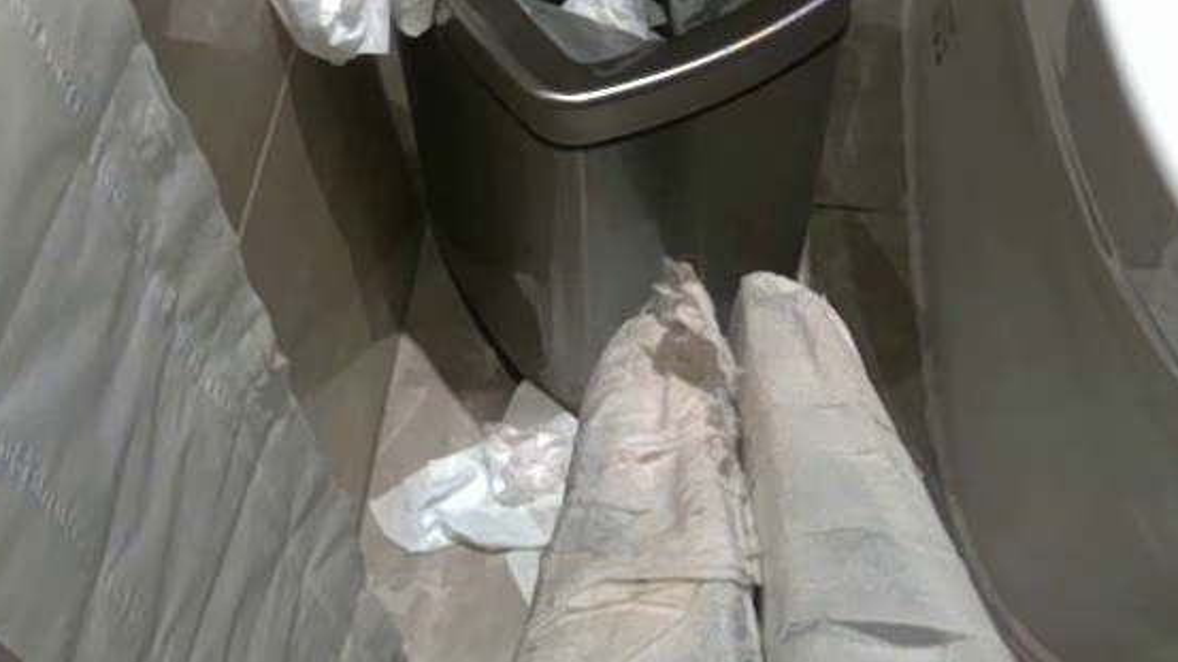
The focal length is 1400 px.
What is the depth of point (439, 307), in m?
0.90
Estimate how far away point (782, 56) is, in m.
0.62
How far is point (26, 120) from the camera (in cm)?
21.2
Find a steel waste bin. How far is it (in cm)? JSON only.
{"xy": [618, 84], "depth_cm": 59.6}
